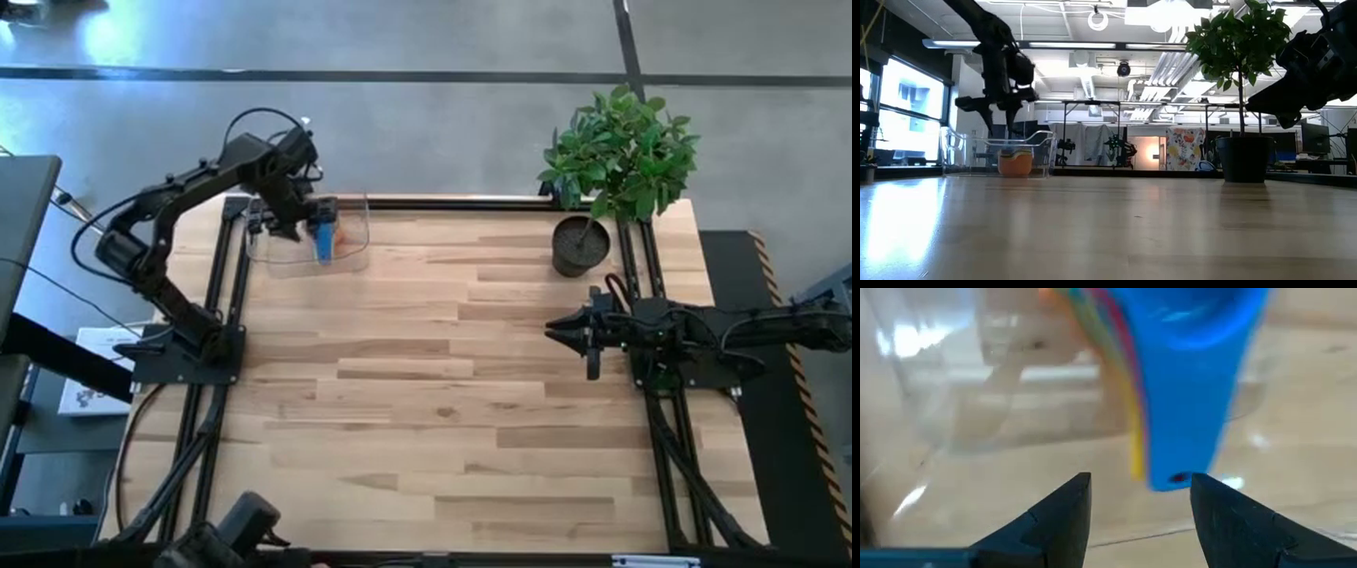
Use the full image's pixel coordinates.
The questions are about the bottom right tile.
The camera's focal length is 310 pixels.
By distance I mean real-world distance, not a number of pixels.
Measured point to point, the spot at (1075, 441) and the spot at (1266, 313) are 0.14 meters apart.
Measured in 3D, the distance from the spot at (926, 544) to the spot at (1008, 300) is 0.18 meters.
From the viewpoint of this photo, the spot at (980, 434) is 0.19 meters away.
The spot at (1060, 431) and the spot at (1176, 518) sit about 0.12 meters from each other.
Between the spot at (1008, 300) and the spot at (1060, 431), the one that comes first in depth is the spot at (1008, 300).
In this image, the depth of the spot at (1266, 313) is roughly 0.18 meters.
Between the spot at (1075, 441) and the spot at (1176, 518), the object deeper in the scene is the spot at (1176, 518).
